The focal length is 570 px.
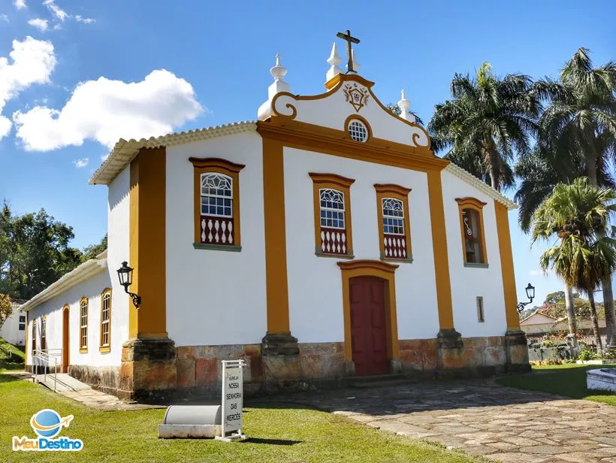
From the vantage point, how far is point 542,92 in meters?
25.1

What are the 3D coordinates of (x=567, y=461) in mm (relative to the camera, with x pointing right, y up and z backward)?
(2693, -2389, -5891)

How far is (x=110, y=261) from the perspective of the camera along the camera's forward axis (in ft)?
43.7

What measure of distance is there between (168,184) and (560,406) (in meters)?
8.68

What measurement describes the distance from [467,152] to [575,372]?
11399mm

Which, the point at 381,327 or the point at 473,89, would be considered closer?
the point at 381,327

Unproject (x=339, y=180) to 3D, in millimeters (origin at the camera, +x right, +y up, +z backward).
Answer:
(797, 1297, -14523)

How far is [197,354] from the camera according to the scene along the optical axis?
38.5ft

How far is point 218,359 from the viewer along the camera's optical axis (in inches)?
472

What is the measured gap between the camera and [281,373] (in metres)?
12.5

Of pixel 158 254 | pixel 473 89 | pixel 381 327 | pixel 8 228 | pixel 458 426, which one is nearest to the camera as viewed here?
pixel 458 426

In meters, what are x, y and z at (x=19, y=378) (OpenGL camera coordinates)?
(-9.85, -5.01, -19.36)

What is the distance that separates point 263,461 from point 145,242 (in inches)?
263

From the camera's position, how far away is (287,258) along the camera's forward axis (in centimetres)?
1334

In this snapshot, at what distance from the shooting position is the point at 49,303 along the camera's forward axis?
20.8 meters

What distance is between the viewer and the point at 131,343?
437 inches

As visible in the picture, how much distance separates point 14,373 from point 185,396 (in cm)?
1550

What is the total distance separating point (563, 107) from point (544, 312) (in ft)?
99.6

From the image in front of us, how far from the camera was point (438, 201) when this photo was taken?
16391mm

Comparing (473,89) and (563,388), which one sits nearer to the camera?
(563,388)

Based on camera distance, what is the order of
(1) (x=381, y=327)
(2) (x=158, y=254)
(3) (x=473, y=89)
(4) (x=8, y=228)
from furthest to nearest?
(4) (x=8, y=228) → (3) (x=473, y=89) → (1) (x=381, y=327) → (2) (x=158, y=254)

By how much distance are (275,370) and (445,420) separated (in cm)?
480

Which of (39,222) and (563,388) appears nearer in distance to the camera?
(563,388)
